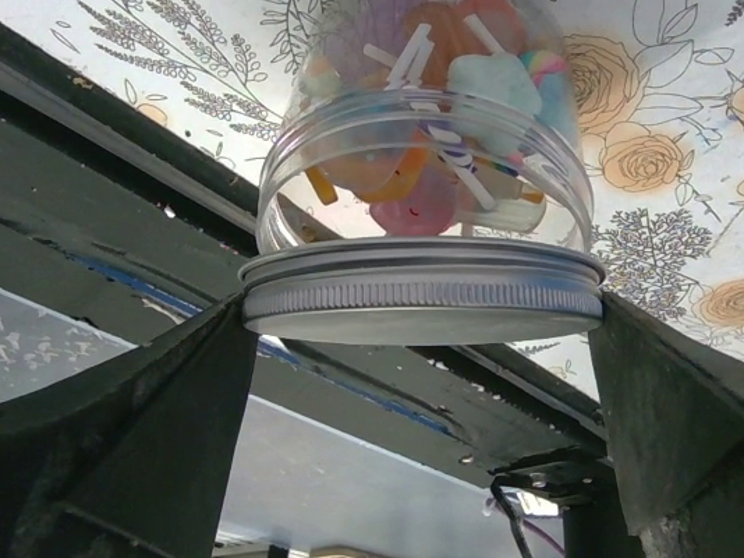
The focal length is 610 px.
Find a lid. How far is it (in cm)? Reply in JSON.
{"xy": [404, 292], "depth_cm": 11.0}
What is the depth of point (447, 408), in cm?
37.7
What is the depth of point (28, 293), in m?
0.295
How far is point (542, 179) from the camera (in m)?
0.130
